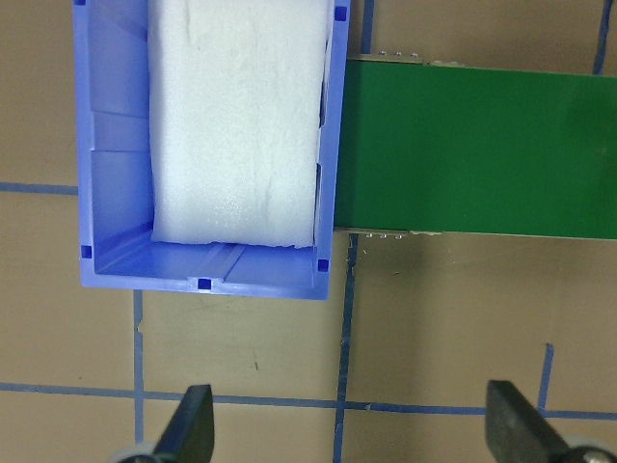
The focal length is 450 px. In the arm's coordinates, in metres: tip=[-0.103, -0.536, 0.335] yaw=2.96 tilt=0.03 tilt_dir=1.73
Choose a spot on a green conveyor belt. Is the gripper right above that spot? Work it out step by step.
Green conveyor belt: at (450, 149)
Where the gripper would land: (325, 268)
Error right in the picture: about 0.118 m
Error up in the picture: about 0.095 m
Picture right, in the arm's axes = (cos(yaw), sin(yaw)) = (cos(2.96), sin(2.96)) = (-0.984, 0.181)
Picture up, in the arm's axes = (-sin(yaw), cos(yaw)) = (-0.181, -0.984)
Move = error right * picture right + error up * picture up = 0.118 * (-0.984, 0.181) + 0.095 * (-0.181, -0.984) = (-0.133, -0.072) m
New position = tip + move = (-0.103, -0.536) + (-0.133, -0.072) = (-0.236, -0.608) m
Length of the move = sqrt((-0.133)^2 + (-0.072)^2) = 0.151 m
Lined up (within 0.02 m)? 0.151 >= 0.02, so no
